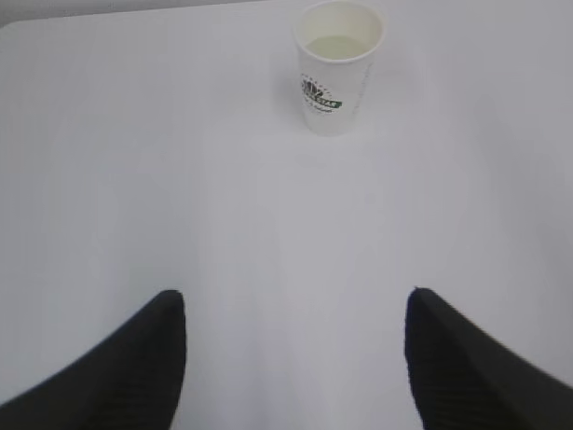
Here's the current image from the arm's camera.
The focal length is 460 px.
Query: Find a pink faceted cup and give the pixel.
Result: not in the image
Query: How far does the camera sit from the point at (148, 389)? Measure in cm.
Result: 9.1 cm
Query: Find a white tapered paper cup and give the pixel.
Result: (338, 64)
